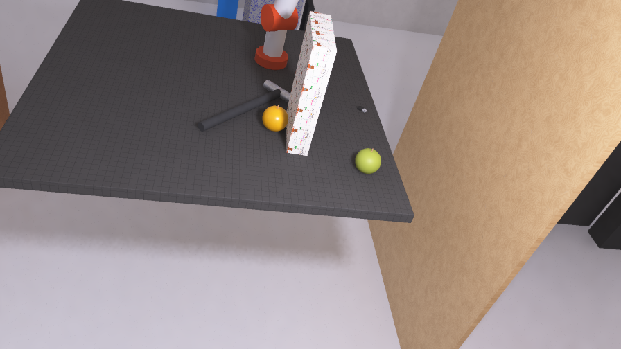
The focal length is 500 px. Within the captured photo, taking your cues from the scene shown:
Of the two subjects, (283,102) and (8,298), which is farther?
(8,298)

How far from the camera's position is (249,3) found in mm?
2679

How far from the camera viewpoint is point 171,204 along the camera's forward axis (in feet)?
7.669

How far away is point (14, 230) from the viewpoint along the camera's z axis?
2.035 meters

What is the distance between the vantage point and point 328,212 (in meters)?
1.165

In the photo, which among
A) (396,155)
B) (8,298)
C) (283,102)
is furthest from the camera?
(396,155)

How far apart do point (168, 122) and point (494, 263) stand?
100.6 cm

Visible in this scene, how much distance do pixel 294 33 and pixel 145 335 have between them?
1233 mm

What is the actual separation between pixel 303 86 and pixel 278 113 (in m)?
0.163

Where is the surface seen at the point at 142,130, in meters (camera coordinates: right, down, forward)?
(-0.409, -0.107, 1.212)

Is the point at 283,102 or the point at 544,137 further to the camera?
the point at 283,102

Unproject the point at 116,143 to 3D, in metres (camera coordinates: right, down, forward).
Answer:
(-0.449, -0.072, 1.156)

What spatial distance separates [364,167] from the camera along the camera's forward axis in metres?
1.247

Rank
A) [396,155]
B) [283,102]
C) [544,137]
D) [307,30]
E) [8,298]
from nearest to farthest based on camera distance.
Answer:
[307,30] < [544,137] < [283,102] < [8,298] < [396,155]

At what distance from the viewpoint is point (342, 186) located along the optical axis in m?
1.223

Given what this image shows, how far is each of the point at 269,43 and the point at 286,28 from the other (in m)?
0.074

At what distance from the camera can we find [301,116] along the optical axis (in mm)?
1203

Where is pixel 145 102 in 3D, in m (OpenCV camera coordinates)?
(-0.432, -0.189, 1.302)

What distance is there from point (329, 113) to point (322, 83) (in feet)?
1.044

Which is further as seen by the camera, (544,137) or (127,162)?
(544,137)

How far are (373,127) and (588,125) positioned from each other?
0.550 meters

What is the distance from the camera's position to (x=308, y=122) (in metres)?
1.216

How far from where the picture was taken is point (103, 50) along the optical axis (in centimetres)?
144.3
